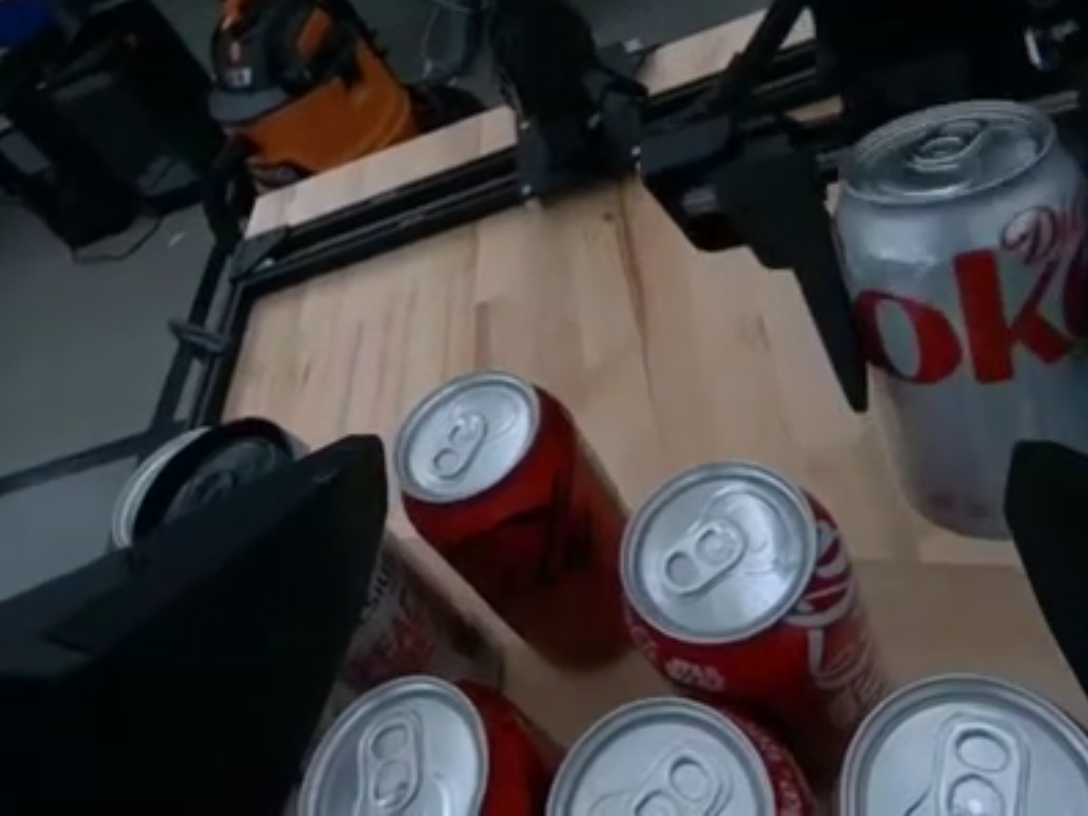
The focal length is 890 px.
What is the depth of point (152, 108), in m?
2.655
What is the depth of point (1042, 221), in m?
0.210
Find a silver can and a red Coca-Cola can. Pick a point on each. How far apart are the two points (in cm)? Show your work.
Silver can: pixel (962, 199), depth: about 21.4 cm
Red Coca-Cola can: pixel (512, 501), depth: about 28.0 cm
Offset in the image plane: about 14.5 cm
Depth offset = 28.0 - 21.4 = 6.6 cm
Straight-line distance = sqrt(offset in the image plane^2 + depth offset^2) = sqrt(14.5^2 + 6.6^2) = 15.9 cm
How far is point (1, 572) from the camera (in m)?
2.037
